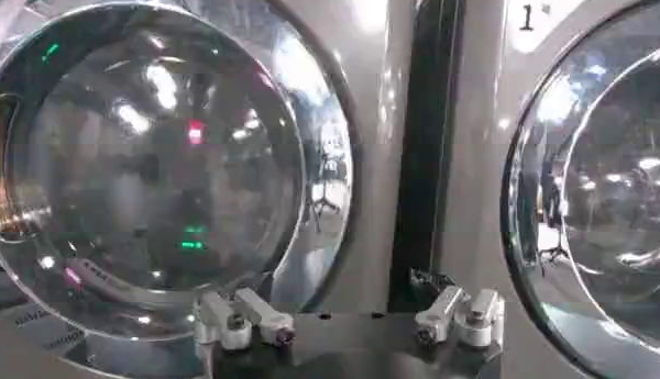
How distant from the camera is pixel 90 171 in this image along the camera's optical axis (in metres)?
0.558

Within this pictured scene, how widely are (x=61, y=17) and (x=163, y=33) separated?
122 millimetres

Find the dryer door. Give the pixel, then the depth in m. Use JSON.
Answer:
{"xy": [147, 162], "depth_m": 0.562}

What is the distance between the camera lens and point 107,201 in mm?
566

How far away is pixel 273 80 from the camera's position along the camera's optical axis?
1.663 feet

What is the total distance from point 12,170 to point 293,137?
1.341 feet

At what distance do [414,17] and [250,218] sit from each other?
0.398 m

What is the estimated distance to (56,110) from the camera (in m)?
0.525

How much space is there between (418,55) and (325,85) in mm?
195

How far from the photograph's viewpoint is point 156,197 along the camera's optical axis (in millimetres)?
567

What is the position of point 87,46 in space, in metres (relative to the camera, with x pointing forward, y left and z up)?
(0.501, 0.344, 0.202)

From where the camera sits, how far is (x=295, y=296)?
0.526m

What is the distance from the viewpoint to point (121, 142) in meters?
0.554

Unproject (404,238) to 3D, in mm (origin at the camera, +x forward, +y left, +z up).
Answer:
(625, -129, -86)

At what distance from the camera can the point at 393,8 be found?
526 millimetres
